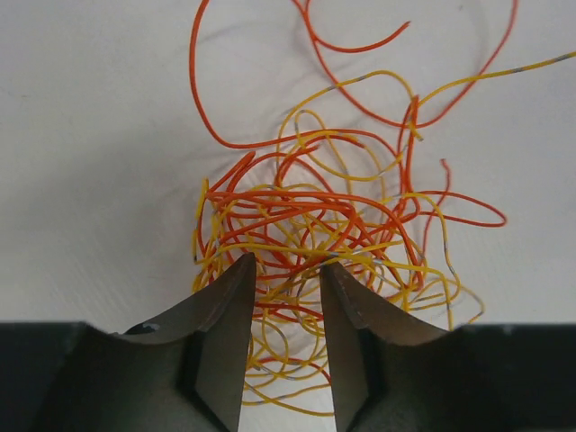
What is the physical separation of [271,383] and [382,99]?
0.541 ft

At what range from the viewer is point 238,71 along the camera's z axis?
0.575ft

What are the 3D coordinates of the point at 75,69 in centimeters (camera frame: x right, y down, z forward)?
(-9.2, -7.2, 16.3)

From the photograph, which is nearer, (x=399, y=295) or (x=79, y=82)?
(x=79, y=82)

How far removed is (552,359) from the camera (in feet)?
0.101

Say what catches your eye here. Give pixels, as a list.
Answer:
- cables (315, 216)

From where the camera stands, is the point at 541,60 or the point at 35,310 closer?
the point at 35,310

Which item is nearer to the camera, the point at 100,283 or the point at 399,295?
the point at 100,283

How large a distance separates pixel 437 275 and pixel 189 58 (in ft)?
0.583

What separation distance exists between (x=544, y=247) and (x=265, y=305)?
0.611 ft

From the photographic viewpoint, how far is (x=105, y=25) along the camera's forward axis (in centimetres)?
16.4

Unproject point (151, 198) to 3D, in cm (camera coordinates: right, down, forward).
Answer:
(-6.0, -1.4, 17.2)

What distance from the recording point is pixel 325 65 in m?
0.183

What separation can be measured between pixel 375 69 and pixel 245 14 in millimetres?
73

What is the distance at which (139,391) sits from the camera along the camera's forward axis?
48 millimetres

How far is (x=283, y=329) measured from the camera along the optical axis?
187 millimetres

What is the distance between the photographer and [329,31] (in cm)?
18.2

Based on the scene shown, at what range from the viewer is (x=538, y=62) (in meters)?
0.208
